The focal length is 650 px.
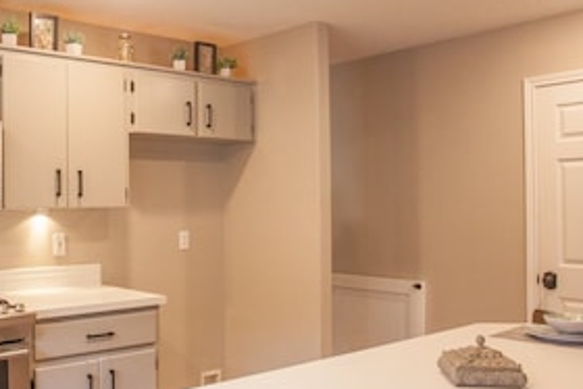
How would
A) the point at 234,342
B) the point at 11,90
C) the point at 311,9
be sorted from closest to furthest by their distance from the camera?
the point at 11,90
the point at 311,9
the point at 234,342

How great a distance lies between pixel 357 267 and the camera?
15.9 feet

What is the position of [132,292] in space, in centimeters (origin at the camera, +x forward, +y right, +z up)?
(335, -85, -52)

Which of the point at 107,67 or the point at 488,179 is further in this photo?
the point at 488,179

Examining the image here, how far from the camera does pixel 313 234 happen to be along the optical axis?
12.3 feet

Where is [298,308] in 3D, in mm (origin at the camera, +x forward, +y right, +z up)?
(3824, 18, -658)

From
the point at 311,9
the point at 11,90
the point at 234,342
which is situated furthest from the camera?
the point at 234,342

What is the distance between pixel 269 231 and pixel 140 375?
1.26 meters

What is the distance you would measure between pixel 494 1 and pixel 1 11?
2521mm

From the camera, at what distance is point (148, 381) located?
3151 mm

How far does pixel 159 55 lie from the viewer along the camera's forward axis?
3940 mm

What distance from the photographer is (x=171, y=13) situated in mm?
3470

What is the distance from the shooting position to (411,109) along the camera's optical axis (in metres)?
4.54

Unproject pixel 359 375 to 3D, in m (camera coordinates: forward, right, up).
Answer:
(1.83, 0.17, -0.49)

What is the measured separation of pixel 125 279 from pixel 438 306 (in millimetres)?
1994

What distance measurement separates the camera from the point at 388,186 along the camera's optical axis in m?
4.67

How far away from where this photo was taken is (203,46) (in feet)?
12.9

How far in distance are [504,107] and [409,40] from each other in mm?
698

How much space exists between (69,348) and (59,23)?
1.72m

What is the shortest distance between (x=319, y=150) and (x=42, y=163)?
154 cm

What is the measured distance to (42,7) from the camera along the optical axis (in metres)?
3.20

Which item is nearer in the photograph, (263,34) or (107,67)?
(107,67)

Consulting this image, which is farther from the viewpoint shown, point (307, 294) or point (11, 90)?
point (307, 294)
